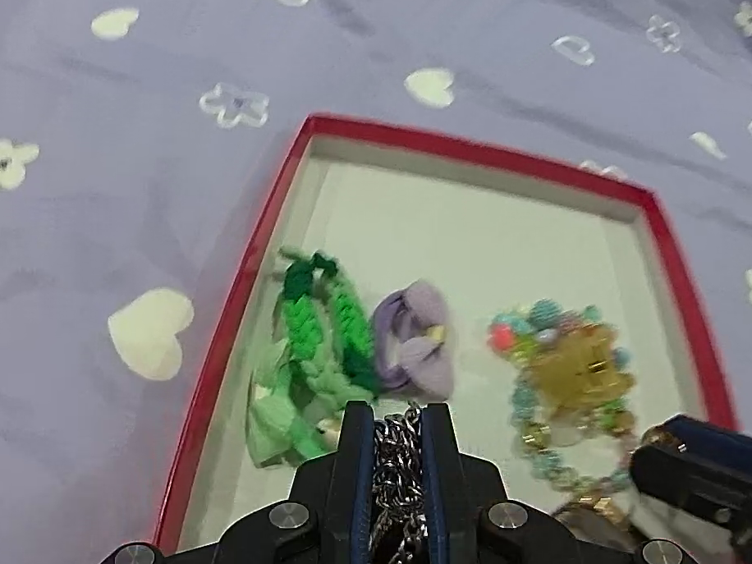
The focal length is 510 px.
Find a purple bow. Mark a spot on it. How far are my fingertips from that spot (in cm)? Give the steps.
Where the fingertips would meet: pixel (393, 423), depth ≈ 13.1 cm
Purple bow: pixel (410, 318), depth ≈ 20.8 cm
Ahead = object depth - fingertip depth = 20.8 - 13.1 = 7.7 cm
Right of the fingertips ≈ 0.7 cm
Down from the fingertips ≈ -2.4 cm
Straight-line distance = √(ahead² + right² + down²) = √(7.7² + 0.7² + (-2.4)²) = 8.1 cm
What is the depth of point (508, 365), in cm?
21.4
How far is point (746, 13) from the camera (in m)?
0.414
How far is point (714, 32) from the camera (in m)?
0.429
